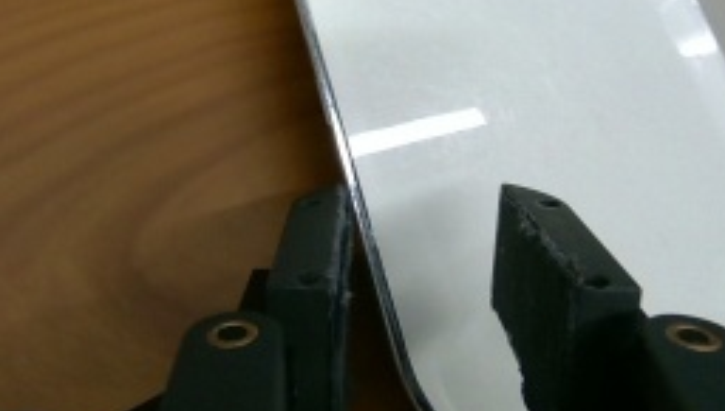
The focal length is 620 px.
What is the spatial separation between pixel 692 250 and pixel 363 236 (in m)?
0.101

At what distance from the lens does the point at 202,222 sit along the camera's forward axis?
114 mm

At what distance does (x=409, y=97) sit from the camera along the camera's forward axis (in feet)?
0.443

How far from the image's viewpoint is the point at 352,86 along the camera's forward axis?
0.130 m

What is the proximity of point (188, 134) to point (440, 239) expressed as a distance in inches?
2.09

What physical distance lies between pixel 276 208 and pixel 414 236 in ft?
0.091

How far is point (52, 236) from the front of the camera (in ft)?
0.342

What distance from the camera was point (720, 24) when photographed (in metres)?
0.189

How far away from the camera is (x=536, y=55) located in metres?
0.163

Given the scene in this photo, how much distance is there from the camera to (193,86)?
125mm

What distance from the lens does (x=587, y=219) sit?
0.460 feet

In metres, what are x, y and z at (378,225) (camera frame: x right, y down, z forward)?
(0.003, 0.004, 0.114)

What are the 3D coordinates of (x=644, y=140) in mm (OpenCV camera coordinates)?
(76, -18, 164)

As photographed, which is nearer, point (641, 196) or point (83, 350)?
point (83, 350)

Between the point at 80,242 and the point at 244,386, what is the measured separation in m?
0.059

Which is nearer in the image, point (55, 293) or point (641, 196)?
point (55, 293)

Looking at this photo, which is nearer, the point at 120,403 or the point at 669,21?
the point at 120,403

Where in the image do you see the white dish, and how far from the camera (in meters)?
[607, 126], 0.161 meters
